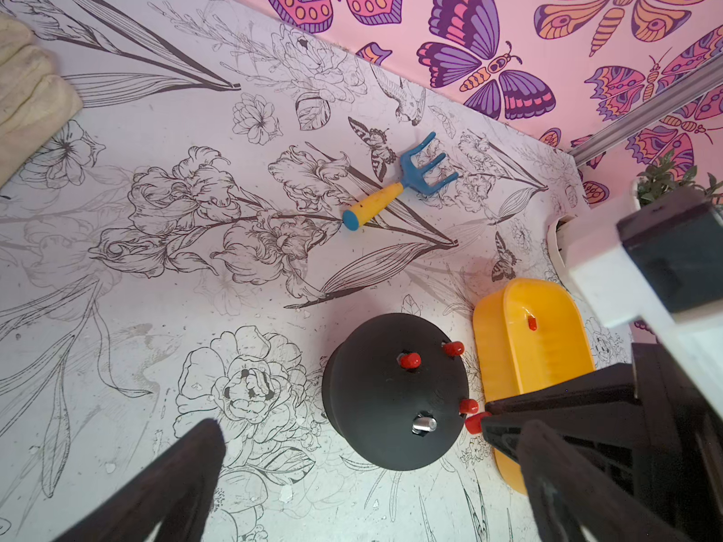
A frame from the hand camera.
1. left/right distance from the fingertips to the blue-and-yellow hand rake
Options: left: 3.6 centimetres | right: 3.6 centimetres
right: 3.6 centimetres
2. Forward gap along the gripper's axis between gripper tips and the blue-and-yellow hand rake?
Options: 16.8 centimetres | 34.4 centimetres
34.4 centimetres
